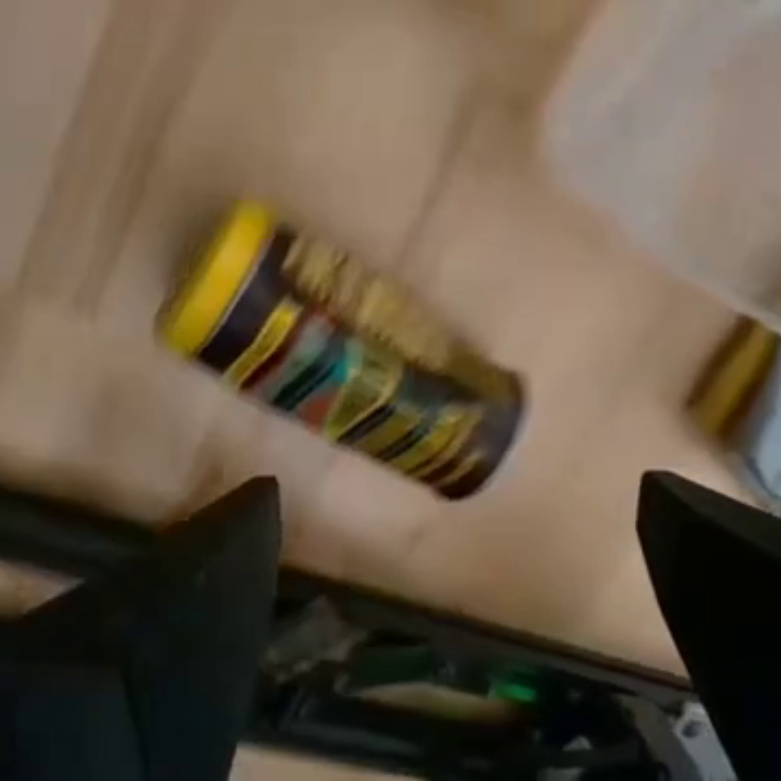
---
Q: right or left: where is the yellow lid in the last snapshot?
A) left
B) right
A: A
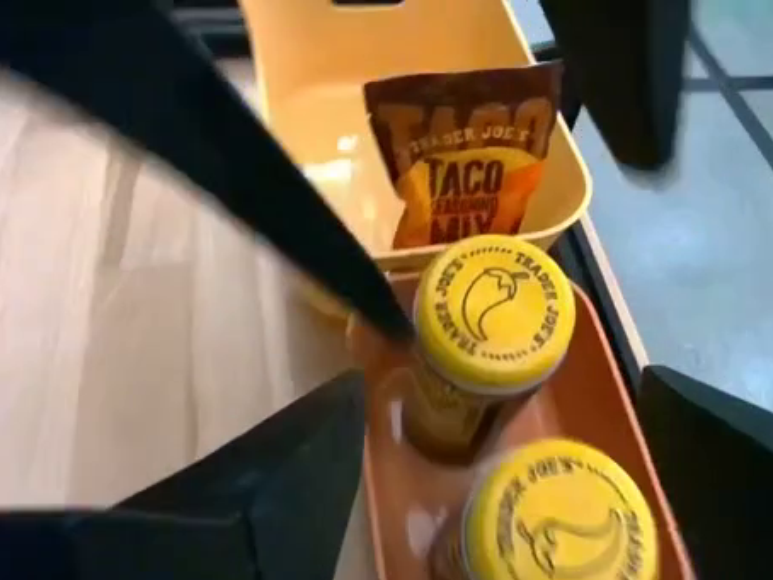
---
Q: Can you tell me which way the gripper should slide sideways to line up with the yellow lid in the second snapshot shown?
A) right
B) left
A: A
